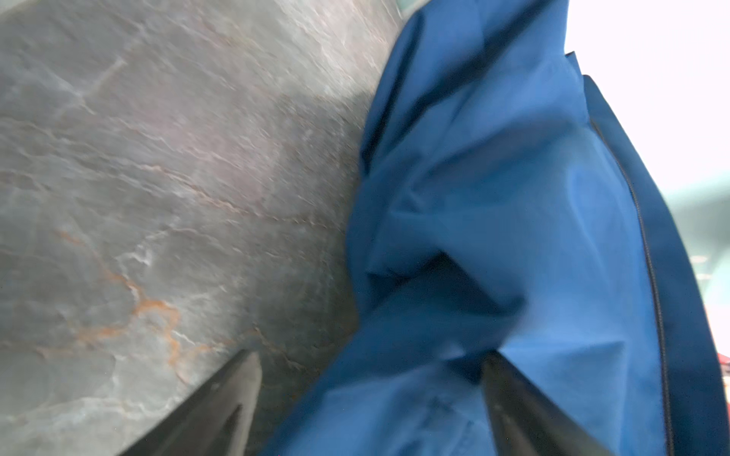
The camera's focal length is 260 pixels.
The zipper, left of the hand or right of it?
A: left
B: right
B
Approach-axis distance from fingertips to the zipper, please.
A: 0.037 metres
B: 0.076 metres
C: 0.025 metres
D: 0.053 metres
B
